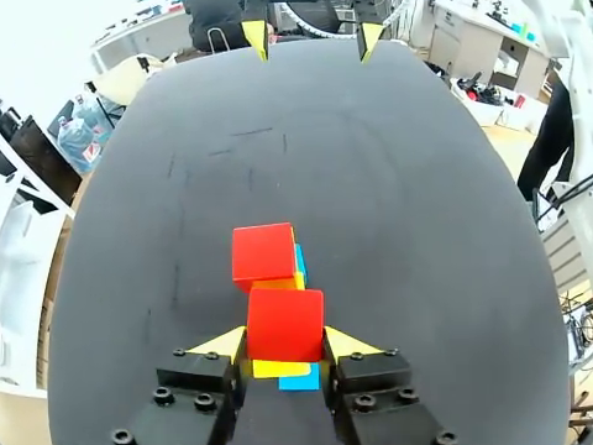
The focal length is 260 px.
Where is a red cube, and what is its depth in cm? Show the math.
Position in the image: (284, 323)
Opposite edges: (246, 324), (324, 326)
Apparent size = √((324 - 246)² + (326 - 324)²) = 78 px
Physical size ≈ 3.0 cm
Distance = focal length · physical size / apparent size = 260 · 3.0 / 78 = 10.0 cm
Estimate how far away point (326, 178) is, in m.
0.298
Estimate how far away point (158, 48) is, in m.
2.203
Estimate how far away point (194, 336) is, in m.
0.224
